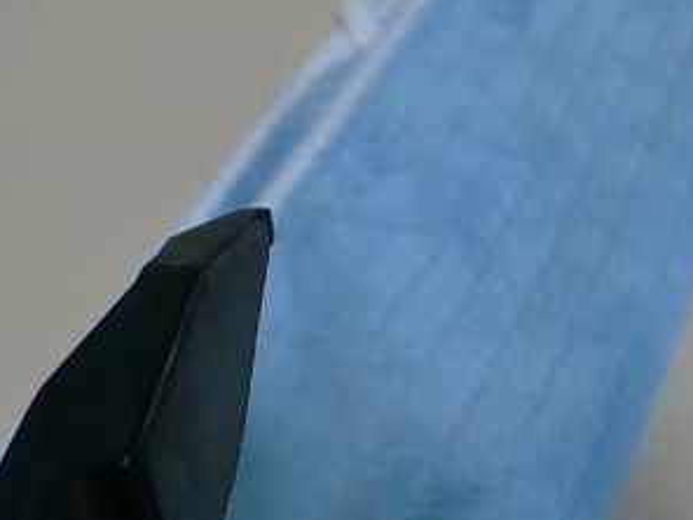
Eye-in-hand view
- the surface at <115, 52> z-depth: 31 cm
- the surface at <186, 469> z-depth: 9 cm
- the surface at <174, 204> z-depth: 27 cm
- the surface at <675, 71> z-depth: 25 cm
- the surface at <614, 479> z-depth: 20 cm
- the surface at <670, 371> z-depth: 21 cm
